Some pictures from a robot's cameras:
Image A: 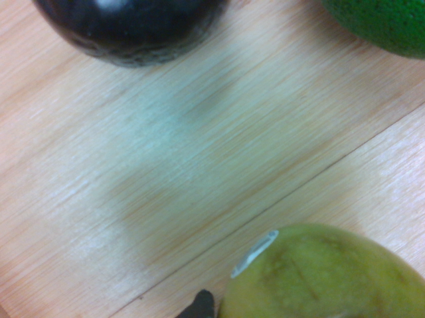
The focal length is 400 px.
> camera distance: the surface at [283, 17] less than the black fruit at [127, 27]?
No.
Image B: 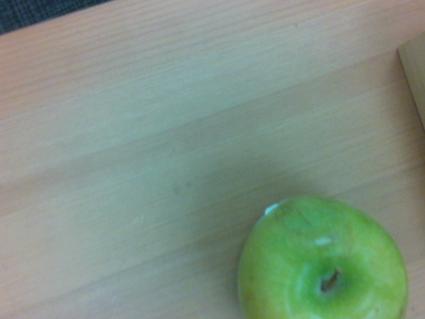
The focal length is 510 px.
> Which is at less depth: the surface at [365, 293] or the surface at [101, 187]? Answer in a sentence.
From the camera's viewpoint, the closer of the surface at [365, 293] and the surface at [101, 187] is the surface at [365, 293].
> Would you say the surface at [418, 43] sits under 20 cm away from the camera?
No.
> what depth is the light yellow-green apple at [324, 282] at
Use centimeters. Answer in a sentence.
The distance between the lens and the light yellow-green apple at [324, 282] is 19.6 cm.
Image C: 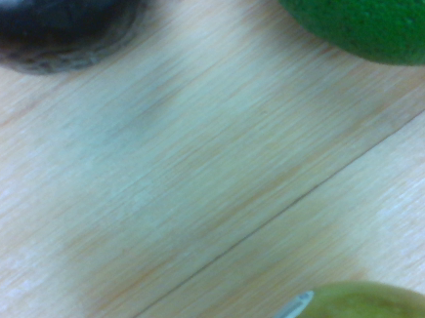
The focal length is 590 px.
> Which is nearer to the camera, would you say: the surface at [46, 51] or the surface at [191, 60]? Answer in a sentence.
Comparing how far the surface at [46, 51] and the surface at [191, 60] are from the camera, the nearer is the surface at [46, 51].
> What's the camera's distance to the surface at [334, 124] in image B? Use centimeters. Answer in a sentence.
The surface at [334, 124] in image B sits 25.8 cm from the camera.
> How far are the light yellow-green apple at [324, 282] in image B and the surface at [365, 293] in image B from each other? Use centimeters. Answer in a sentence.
The distance separating the light yellow-green apple at [324, 282] in image B and the surface at [365, 293] in image B is roughly 1.5 cm.
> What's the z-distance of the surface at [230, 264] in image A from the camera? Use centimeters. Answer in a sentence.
Measured from the camera, the surface at [230, 264] in image A is 16.5 cm away.
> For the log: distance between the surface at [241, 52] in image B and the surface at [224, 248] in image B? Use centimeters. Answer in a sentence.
The Euclidean distance from the surface at [241, 52] in image B to the surface at [224, 248] in image B measures 9.8 cm.
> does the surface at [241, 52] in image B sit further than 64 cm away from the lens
No.
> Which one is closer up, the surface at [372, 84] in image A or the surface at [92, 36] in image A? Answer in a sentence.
Comparing the surface at [372, 84] in image A and the surface at [92, 36] in image A, the smaller distance from the camera belongs to the surface at [92, 36] in image A.
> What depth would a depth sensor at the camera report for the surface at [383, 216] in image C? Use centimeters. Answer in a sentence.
The camera sees the surface at [383, 216] in image C at a depth of 19.4 cm.
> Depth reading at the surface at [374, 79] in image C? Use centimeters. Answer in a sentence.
The range from the camera to the surface at [374, 79] in image C is 19.5 cm.
